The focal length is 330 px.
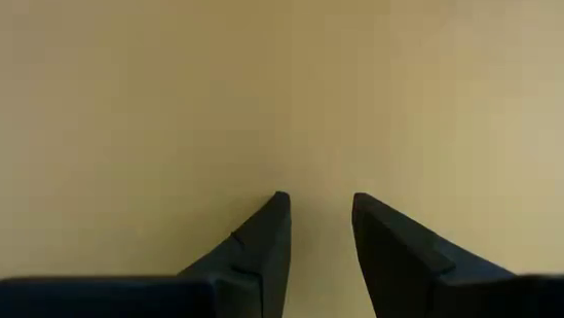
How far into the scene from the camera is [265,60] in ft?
0.345

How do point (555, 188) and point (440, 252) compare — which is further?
point (555, 188)

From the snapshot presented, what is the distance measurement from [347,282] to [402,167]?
0.043 meters

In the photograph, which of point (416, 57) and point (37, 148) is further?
point (416, 57)

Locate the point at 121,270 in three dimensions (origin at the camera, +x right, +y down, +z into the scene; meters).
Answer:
(-0.043, 0.029, 0.090)

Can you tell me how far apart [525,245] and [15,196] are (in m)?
0.174

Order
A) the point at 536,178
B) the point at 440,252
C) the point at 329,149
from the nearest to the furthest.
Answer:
1. the point at 440,252
2. the point at 329,149
3. the point at 536,178

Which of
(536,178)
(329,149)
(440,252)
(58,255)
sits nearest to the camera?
(440,252)

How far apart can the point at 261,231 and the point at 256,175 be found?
0.028 meters

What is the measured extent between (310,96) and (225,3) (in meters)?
0.040

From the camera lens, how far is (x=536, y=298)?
0.119 ft

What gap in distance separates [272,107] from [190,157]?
29 mm

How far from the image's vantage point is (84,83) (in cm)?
9.2

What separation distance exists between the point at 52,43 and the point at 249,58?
0.053 meters

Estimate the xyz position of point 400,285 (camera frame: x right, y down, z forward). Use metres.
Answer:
(0.025, 0.027, 0.070)

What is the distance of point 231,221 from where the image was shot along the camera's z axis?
98 millimetres

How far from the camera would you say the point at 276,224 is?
0.079m

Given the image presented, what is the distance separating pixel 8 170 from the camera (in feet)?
0.278

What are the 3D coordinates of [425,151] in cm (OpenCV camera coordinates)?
(5.3, -0.3, 11.9)

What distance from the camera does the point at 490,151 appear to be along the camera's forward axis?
0.423 feet

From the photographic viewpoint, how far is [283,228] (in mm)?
80

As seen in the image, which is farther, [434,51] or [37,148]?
[434,51]

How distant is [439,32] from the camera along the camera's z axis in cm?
12.7
